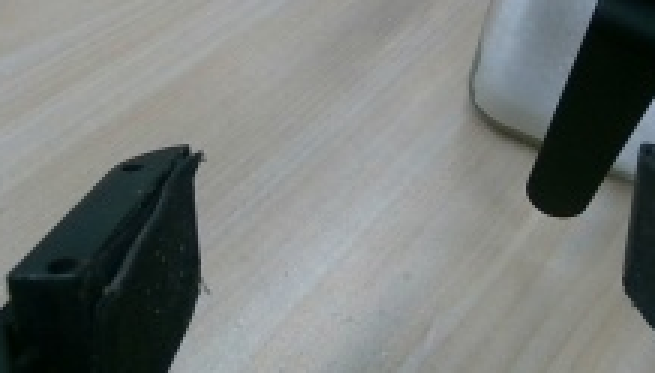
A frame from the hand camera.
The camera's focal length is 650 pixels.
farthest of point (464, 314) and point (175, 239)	point (464, 314)
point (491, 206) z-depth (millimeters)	188
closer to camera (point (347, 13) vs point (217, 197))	point (217, 197)
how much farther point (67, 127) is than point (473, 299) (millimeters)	27
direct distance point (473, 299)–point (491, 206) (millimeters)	31
